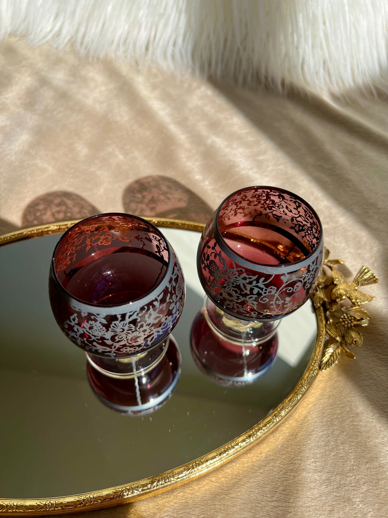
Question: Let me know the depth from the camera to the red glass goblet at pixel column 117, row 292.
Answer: 43.2 centimetres.

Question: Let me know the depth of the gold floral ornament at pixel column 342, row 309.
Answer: 46.4 centimetres.

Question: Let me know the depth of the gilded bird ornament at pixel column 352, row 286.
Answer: 47.3 centimetres.

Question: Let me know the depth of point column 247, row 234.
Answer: 45.3 centimetres.

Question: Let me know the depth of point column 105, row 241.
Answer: 42.4 centimetres.

